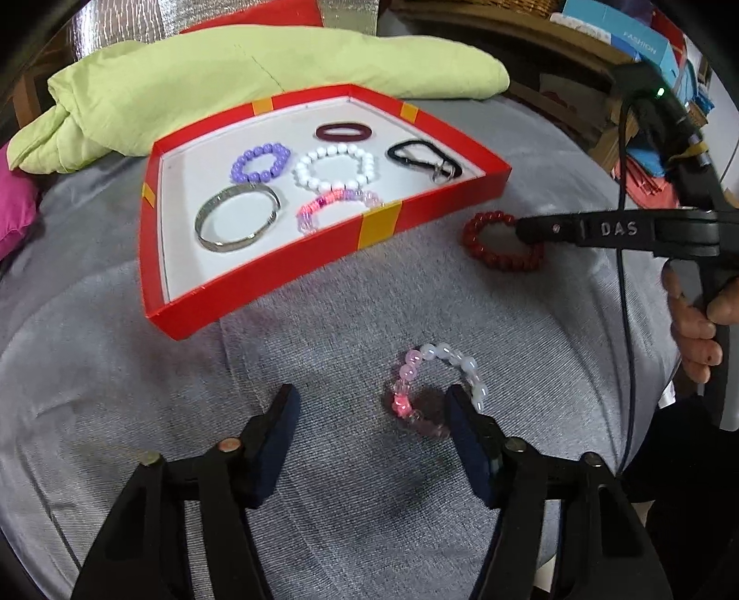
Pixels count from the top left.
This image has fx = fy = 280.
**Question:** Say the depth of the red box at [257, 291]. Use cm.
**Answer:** Approx. 14.3 centimetres.

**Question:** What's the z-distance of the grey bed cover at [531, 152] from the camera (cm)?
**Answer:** Approx. 28.3 centimetres.

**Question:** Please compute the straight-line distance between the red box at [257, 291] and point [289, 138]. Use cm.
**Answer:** Approx. 19.0 centimetres.

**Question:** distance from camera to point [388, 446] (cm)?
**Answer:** Approx. 11.6 centimetres.

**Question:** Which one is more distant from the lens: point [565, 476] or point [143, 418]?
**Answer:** Point [143, 418].

